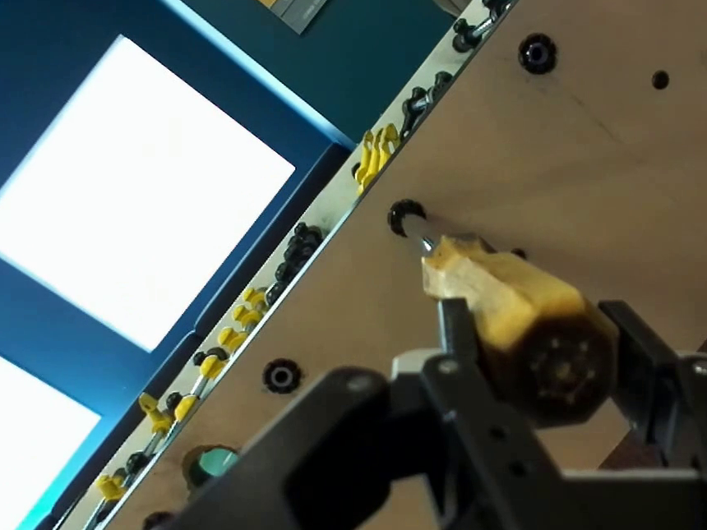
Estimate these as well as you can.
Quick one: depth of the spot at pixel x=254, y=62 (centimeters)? 166 cm
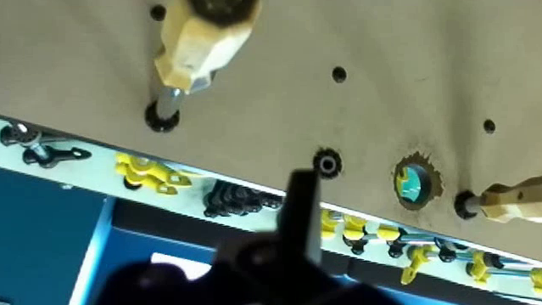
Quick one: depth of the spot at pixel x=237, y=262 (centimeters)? 12 cm
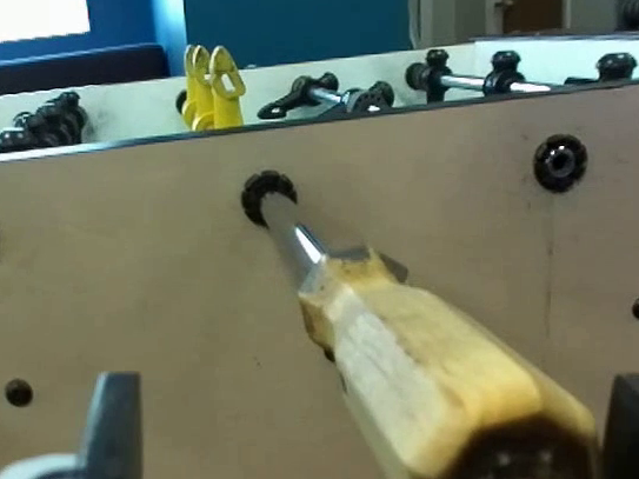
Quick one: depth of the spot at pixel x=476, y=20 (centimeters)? 355 cm
